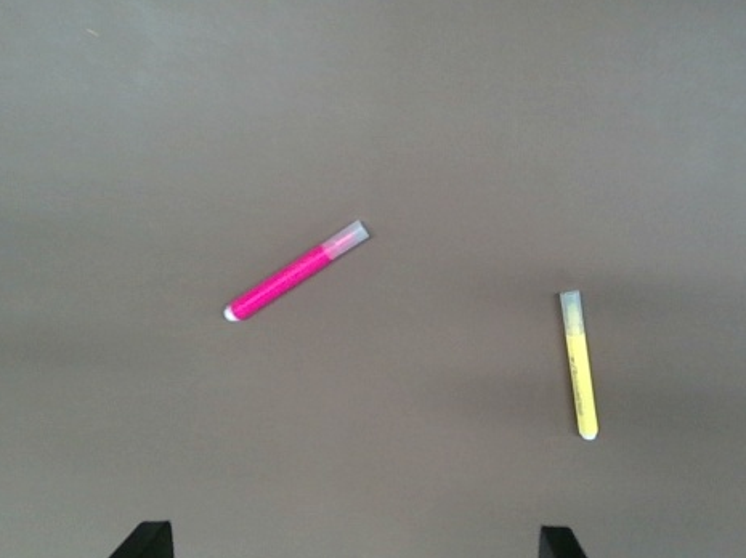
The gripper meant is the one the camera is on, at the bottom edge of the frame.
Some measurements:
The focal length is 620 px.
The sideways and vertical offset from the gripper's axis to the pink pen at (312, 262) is 0.06 m left and 0.06 m up.
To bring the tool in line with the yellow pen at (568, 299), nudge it right.
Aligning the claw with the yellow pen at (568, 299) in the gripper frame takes 0.15 m right and 0.03 m up.
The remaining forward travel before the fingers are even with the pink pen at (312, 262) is 0.34 m.
